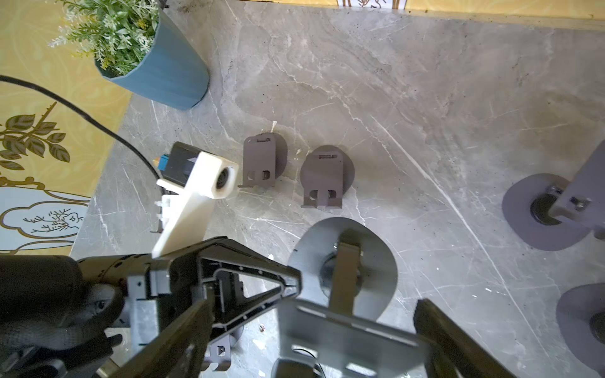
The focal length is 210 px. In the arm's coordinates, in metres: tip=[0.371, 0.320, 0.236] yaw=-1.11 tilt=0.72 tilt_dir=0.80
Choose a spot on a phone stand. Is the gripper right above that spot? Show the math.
Phone stand: at (344, 255)
Spot straight below the gripper: (352, 262)
Error right in the picture ≈ 0.009 m, ignoring height (the point only appears left of the landing spot because of the viewpoint)
Error up in the picture ≈ 0.019 m
Picture right, in the arm's axes = (cos(yaw), sin(yaw)) = (cos(-1.11), sin(-1.11)) = (0.445, -0.896)
Picture up, in the arm's axes = (-sin(yaw), cos(yaw)) = (0.896, 0.445)
Move = error right × picture right + error up × picture up = 0.009 × (0.445, -0.896) + 0.019 × (0.896, 0.445) = (0.021, 0.000) m
Goal = tip + move = (0.371, 0.320) + (0.021, 0.000) = (0.392, 0.320) m
Length of the move = √(0.021² + 0.000²) = 0.021 m
Lined up (within 0.02 m)? 0.021 ≥ 0.02, so no
